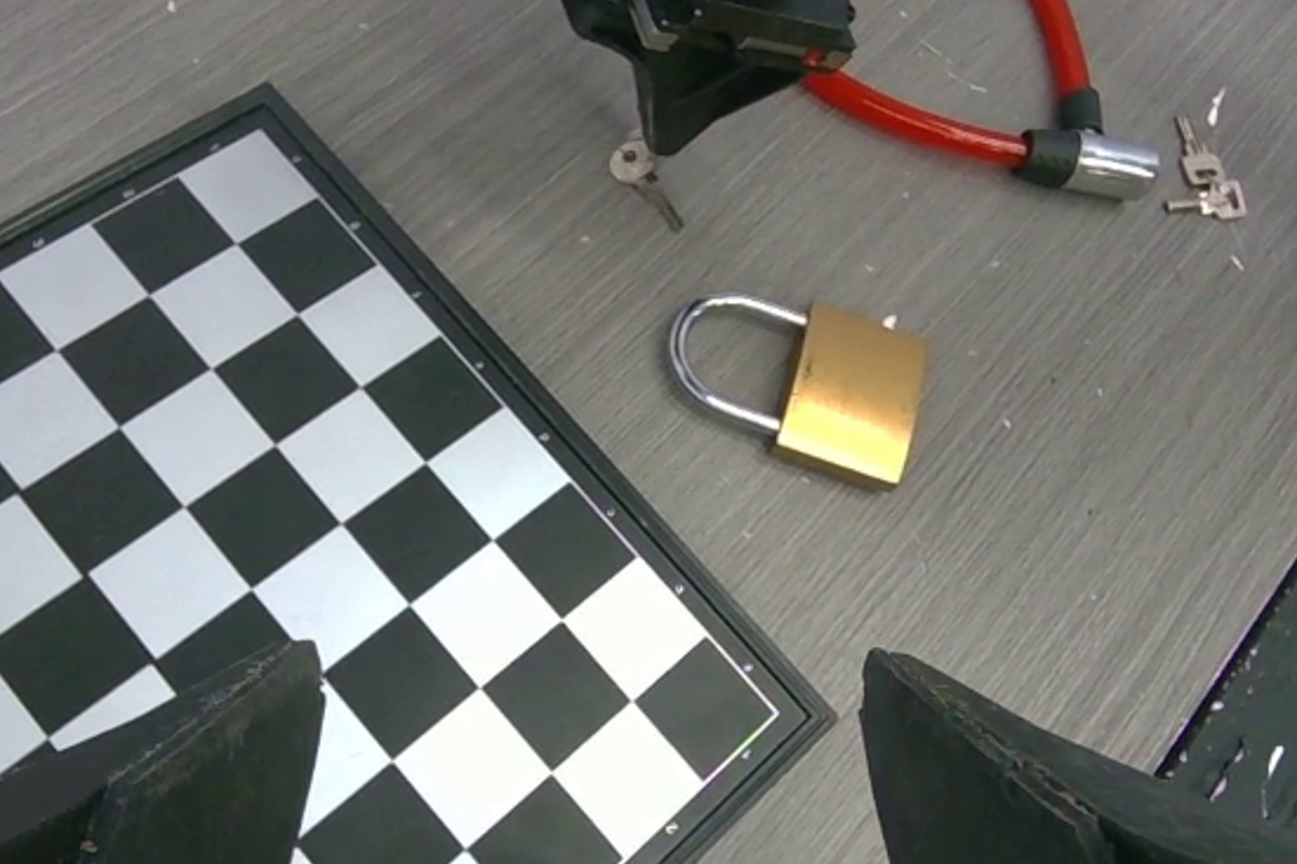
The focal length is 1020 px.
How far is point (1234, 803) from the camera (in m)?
0.39
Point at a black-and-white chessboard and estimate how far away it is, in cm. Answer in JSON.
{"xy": [78, 514], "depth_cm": 32.3}
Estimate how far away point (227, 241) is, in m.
0.36
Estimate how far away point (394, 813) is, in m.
0.31
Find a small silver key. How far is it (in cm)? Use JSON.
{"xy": [636, 163], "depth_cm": 42.6}
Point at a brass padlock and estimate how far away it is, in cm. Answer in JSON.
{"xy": [834, 394], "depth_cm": 38.9}
